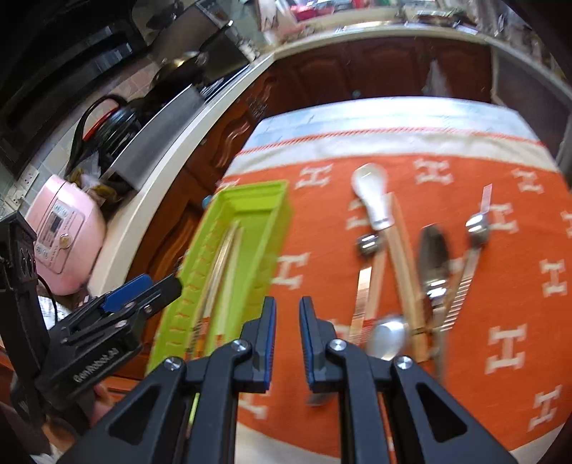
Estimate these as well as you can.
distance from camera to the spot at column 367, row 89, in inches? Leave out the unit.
31.9

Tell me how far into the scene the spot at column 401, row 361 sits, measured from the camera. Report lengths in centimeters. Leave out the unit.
6.5

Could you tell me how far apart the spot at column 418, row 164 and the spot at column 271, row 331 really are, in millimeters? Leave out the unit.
288

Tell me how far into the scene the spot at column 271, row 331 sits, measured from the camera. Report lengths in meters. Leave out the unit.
0.092

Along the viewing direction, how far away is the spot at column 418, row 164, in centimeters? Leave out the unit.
24.7

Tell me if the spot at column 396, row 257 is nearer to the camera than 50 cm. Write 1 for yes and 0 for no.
1

